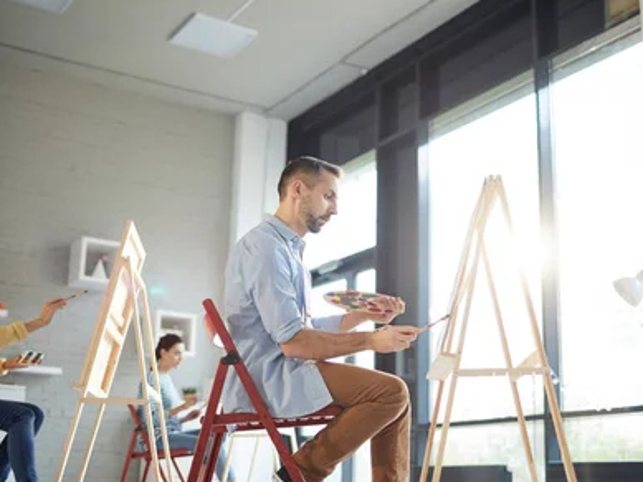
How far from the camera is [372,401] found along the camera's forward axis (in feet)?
8.60

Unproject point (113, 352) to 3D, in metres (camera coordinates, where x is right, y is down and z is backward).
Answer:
(-0.82, 0.44, -3.63)

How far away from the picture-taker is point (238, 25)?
20.9 ft

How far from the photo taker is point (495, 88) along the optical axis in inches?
232

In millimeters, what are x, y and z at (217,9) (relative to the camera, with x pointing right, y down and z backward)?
(-687, -1532, -6144)

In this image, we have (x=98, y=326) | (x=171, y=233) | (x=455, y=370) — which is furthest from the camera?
(x=171, y=233)

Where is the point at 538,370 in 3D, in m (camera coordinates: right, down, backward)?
(0.62, 0.37, -2.63)

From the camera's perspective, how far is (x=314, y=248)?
7.73m

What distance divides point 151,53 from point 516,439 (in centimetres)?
381

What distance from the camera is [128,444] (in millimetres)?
6996

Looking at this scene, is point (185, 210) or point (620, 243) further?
point (185, 210)

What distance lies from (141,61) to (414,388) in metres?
3.17

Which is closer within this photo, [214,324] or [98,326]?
[214,324]

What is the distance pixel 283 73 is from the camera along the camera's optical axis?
713cm

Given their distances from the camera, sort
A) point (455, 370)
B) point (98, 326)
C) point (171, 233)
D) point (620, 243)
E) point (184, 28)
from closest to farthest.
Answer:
point (455, 370) → point (98, 326) → point (620, 243) → point (184, 28) → point (171, 233)

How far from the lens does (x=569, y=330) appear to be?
501 centimetres

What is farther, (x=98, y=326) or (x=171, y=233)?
(x=171, y=233)

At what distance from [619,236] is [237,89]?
12.0ft

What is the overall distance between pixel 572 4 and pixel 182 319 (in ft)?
12.5

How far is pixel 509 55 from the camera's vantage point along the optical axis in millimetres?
5823

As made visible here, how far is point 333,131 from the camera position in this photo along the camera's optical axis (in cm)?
766

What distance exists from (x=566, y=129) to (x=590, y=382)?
1.47 meters

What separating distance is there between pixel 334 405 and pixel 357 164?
479 cm
